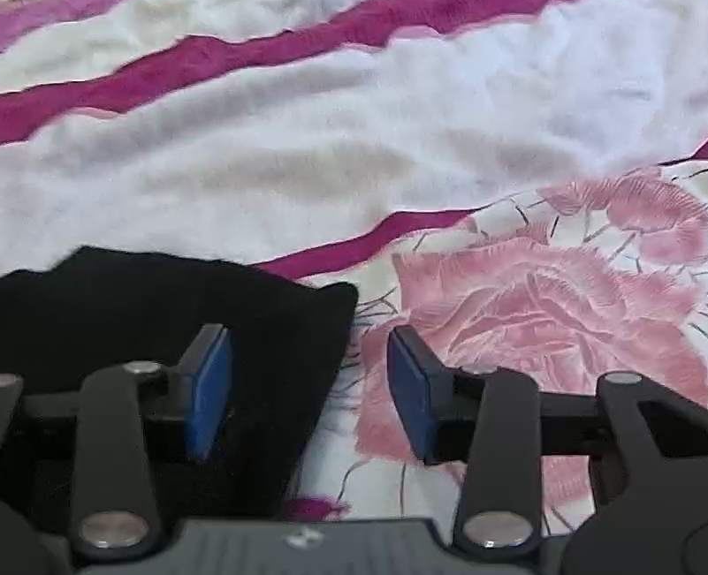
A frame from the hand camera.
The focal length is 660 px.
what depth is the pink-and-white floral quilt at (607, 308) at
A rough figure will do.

210 mm

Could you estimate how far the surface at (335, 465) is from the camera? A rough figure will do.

186 mm

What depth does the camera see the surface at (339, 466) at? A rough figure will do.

185 mm

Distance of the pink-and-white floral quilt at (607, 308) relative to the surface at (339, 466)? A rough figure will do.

101 mm

